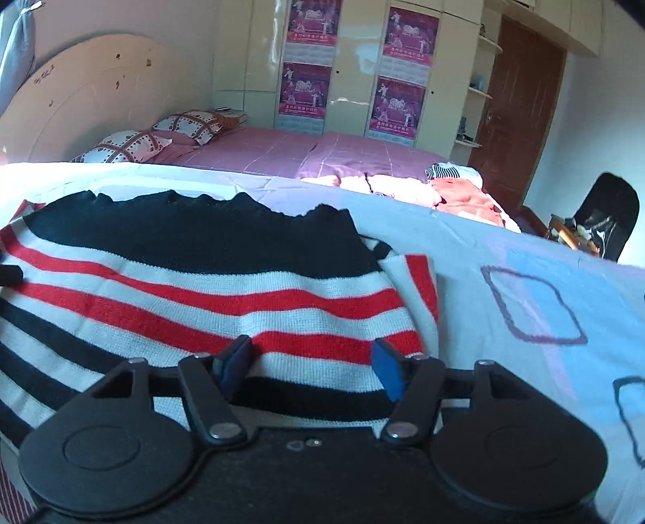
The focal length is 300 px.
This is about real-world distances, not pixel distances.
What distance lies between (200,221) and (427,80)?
2.40 metres

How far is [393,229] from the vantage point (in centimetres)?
31.5

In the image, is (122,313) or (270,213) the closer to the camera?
(122,313)

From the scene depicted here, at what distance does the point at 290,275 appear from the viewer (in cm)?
21.5

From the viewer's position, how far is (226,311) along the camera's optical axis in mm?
178

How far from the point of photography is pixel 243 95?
84.00 inches

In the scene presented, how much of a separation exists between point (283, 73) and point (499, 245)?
233.4 centimetres

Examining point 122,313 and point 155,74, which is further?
point 155,74

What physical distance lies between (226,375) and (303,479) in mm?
59

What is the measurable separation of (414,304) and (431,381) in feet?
0.44

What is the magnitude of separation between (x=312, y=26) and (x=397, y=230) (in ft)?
7.64

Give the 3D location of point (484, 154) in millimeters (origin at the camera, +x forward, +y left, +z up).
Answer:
(2559, -1703, 1221)

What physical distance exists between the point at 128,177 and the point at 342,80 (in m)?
2.19

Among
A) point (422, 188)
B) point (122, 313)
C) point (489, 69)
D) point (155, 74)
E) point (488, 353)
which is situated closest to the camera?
point (122, 313)

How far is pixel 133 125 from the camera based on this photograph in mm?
1302

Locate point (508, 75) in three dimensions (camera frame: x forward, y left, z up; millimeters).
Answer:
(1995, -1844, 1917)

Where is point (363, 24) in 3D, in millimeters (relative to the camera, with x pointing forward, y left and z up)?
(1686, -349, 1880)

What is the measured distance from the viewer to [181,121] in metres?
1.43

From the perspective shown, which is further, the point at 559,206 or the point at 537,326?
the point at 559,206

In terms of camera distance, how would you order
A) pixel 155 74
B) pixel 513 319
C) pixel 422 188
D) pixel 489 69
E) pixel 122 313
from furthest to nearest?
pixel 489 69 > pixel 155 74 > pixel 422 188 > pixel 513 319 > pixel 122 313

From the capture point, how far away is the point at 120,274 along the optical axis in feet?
0.61

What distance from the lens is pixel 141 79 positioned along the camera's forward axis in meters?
1.22

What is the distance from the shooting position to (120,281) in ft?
0.59
